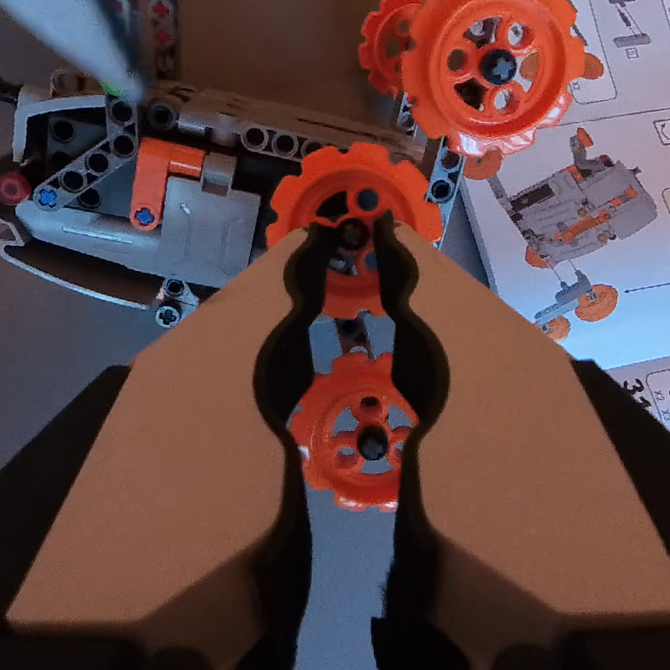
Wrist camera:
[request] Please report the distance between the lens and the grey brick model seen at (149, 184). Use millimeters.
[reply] It's roughly 172 mm from the lens.
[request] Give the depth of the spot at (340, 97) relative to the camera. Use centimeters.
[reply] 25.9 cm.
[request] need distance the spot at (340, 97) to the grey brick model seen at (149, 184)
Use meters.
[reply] I get 0.114 m.
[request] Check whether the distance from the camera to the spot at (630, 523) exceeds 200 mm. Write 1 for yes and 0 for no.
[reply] 0
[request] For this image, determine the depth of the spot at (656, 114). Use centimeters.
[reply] Approximately 26.0 cm.
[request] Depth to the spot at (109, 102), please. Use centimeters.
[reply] Looks like 16.8 cm.
